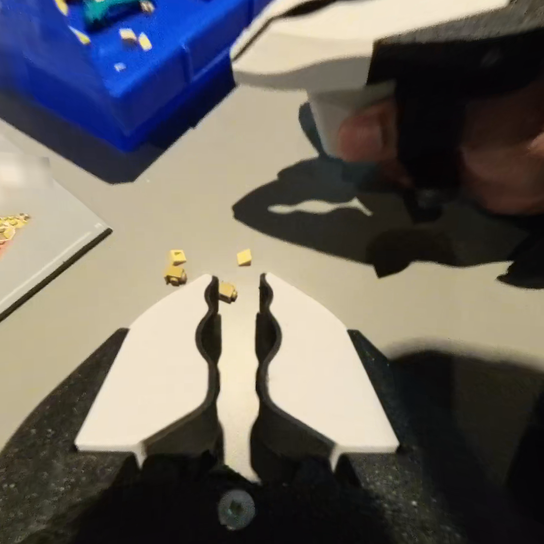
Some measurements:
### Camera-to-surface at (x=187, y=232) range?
Roughly 19.2 centimeters.

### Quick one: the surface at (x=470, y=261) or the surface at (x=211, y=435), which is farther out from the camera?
The surface at (x=470, y=261).

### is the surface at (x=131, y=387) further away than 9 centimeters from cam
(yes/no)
No.

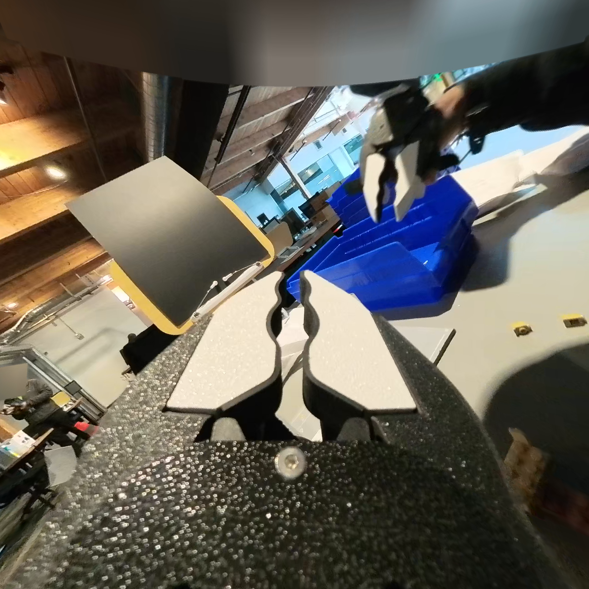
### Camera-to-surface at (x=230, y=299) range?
Roughly 10.2 centimeters.

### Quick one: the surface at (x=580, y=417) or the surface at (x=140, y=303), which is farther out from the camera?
The surface at (x=140, y=303).

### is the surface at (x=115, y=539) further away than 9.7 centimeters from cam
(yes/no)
No.

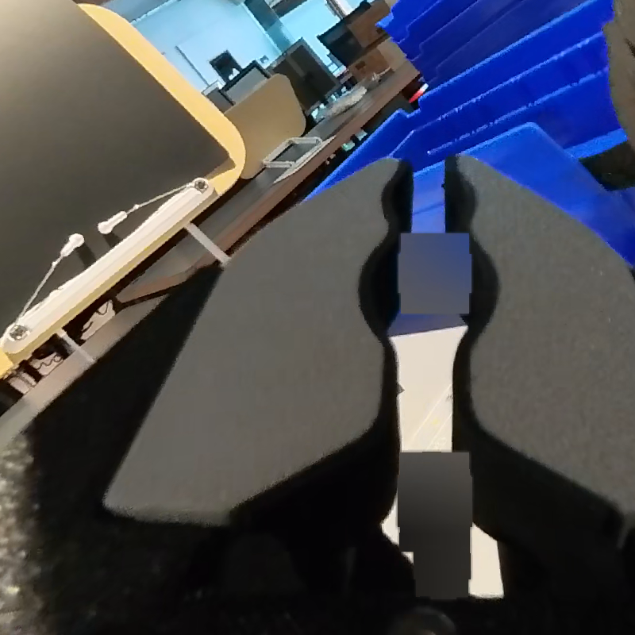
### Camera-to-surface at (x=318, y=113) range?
Roughly 285.3 centimeters.

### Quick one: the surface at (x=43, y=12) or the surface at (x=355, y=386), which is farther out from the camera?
The surface at (x=43, y=12).

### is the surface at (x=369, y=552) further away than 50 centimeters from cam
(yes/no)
No.

